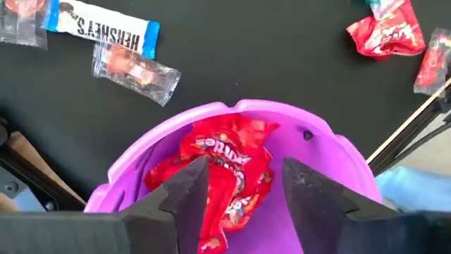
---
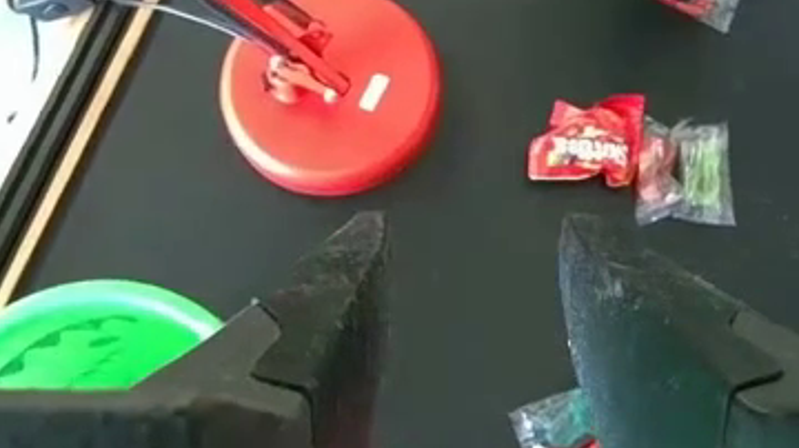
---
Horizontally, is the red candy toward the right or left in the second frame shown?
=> right
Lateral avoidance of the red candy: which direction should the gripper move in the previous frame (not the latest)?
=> left
